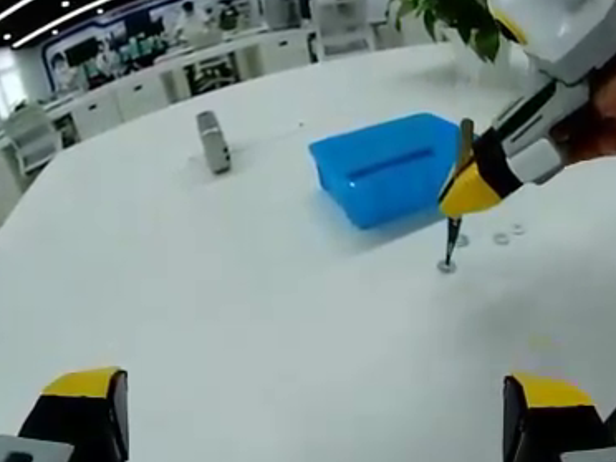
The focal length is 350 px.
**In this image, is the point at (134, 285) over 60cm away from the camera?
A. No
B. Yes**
A. No

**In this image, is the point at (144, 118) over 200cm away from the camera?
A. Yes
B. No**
B. No

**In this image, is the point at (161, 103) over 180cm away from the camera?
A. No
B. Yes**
B. Yes

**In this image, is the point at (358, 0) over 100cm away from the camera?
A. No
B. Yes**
B. Yes

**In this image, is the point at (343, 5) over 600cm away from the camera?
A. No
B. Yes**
A. No

